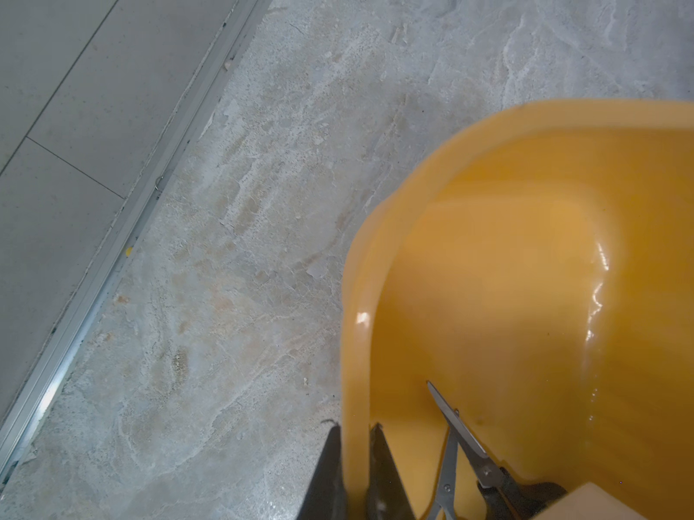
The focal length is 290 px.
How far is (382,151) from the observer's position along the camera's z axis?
0.821ft

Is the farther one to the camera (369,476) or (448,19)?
(448,19)

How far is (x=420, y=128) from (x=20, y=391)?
38.9 centimetres

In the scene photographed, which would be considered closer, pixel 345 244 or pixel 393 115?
pixel 345 244

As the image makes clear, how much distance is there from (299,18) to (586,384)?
371mm

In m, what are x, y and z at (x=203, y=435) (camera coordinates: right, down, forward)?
(-0.099, 0.114, 0.202)

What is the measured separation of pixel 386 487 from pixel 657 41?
0.410 meters

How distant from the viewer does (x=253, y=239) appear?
0.238 metres

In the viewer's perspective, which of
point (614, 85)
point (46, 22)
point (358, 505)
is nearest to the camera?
point (358, 505)

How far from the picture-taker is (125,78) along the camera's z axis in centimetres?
28.4

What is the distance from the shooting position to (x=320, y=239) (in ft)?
0.766

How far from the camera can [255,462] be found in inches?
7.68

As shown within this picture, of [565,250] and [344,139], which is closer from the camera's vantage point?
[565,250]

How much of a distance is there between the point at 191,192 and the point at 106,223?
116 mm

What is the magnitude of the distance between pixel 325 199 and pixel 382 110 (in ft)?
0.308

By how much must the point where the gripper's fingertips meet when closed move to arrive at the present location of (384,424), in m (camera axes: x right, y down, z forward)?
(0.015, 0.025, 0.053)

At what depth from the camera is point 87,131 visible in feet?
0.877

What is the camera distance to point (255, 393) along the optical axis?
0.679 feet

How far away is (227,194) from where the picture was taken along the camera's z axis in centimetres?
25.0

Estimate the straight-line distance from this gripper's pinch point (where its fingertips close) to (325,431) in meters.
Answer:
0.119

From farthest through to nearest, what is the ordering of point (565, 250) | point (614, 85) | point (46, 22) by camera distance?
1. point (614, 85)
2. point (46, 22)
3. point (565, 250)

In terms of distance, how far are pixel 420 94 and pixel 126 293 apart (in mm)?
288

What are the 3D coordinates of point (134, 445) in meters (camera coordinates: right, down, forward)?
(-0.147, 0.121, 0.204)

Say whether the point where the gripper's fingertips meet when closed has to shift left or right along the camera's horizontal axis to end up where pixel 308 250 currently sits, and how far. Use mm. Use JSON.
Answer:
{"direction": "left", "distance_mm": 34}

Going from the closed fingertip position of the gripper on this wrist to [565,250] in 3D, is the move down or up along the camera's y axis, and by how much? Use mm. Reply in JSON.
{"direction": "up", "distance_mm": 59}

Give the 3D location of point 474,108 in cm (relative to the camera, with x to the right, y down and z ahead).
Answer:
(11.3, -12.4, 25.4)

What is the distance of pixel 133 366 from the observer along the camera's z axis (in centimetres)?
21.9
